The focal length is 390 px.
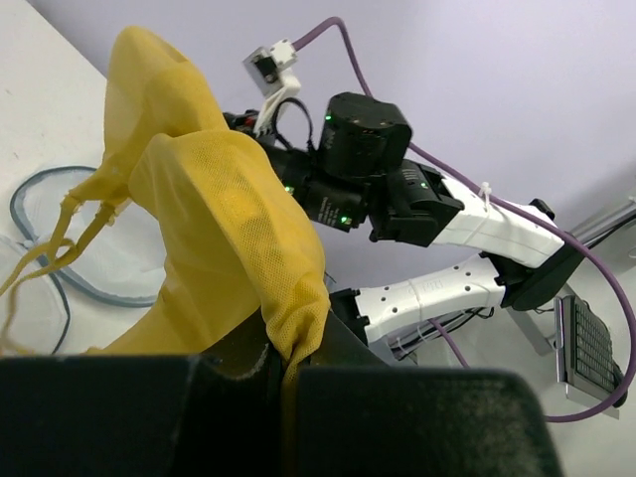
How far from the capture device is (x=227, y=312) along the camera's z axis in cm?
12.5

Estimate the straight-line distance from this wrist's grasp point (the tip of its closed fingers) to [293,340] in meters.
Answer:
0.06

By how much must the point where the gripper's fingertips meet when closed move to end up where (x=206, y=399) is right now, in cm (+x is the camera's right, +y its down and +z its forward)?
(-0.5, -0.2, -11.0)

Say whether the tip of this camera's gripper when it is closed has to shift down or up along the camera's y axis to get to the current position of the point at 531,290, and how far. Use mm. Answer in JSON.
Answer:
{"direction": "down", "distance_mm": 45}

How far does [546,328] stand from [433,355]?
0.23 m

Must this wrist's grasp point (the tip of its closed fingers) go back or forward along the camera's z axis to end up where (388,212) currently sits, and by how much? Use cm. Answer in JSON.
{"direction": "forward", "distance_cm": 20.4}

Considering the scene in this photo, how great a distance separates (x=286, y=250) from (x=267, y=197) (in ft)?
0.06

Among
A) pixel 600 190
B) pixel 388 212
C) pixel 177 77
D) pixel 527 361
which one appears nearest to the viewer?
pixel 177 77

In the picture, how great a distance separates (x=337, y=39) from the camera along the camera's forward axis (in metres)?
0.66

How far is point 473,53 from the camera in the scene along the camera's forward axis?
64.6 cm

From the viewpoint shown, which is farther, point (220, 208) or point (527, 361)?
point (527, 361)

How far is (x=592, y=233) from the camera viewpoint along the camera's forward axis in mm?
698

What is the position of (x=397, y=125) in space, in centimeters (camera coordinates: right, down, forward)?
(6.3, -9.0, 30.5)

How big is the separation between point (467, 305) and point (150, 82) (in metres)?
0.49

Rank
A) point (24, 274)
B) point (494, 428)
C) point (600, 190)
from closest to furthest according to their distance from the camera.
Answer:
point (494, 428) < point (24, 274) < point (600, 190)

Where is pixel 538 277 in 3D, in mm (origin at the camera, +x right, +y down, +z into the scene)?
(273, 45, 475)

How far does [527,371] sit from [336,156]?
37.93 inches

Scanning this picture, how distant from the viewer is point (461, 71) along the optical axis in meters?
0.66

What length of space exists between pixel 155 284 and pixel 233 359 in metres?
0.47

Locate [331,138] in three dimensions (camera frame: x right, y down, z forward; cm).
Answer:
(1.2, -8.2, 31.1)

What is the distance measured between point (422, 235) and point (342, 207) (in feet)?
0.28

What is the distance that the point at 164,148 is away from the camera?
115 mm

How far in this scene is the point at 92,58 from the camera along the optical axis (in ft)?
2.44

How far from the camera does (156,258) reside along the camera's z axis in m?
0.53

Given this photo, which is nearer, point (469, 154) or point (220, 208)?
point (220, 208)

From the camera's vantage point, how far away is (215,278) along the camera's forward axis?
12.7cm

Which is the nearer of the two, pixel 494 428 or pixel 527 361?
pixel 494 428
